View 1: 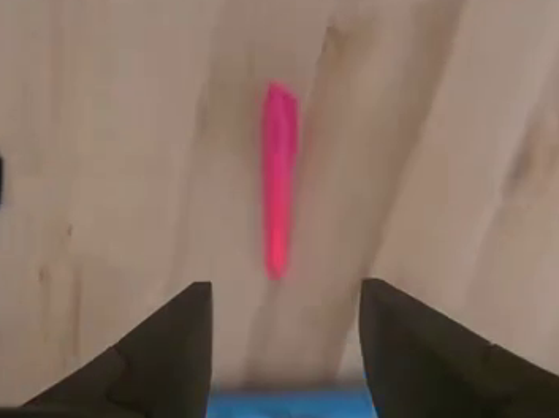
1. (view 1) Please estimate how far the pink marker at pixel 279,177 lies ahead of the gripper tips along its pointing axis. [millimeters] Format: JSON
{"result_mm": 119}
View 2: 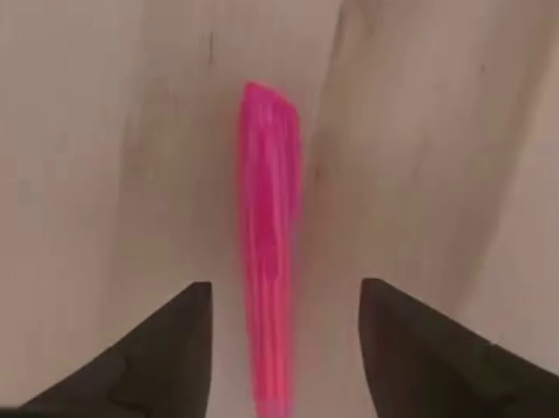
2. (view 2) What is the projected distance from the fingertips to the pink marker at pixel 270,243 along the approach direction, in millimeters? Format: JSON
{"result_mm": 18}
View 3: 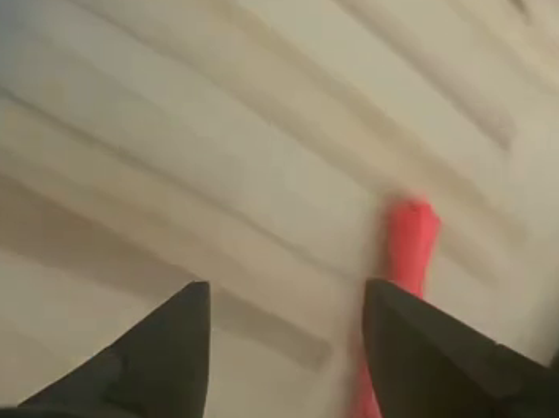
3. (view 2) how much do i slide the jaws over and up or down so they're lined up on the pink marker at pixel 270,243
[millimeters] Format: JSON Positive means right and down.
{"right_mm": -3, "down_mm": -5}
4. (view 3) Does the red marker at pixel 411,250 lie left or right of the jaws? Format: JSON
{"result": "right"}
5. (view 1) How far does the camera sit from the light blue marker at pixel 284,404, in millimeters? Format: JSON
{"result_mm": 251}
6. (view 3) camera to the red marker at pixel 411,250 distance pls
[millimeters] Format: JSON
{"result_mm": 207}
